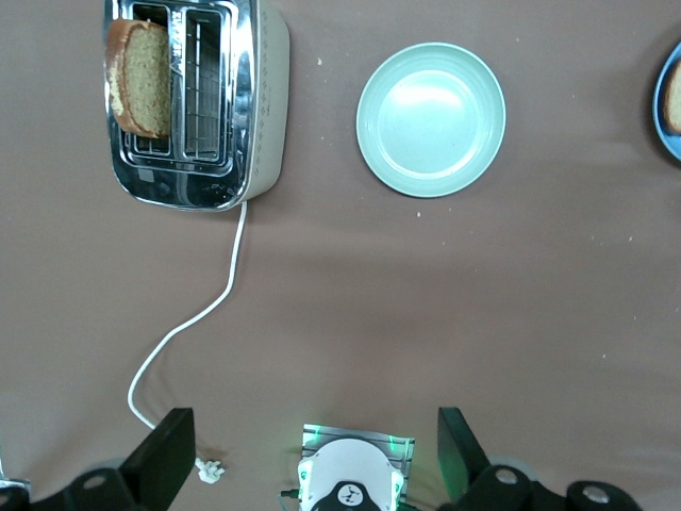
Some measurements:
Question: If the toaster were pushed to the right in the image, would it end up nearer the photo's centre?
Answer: yes

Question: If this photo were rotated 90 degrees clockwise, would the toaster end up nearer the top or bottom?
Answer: top

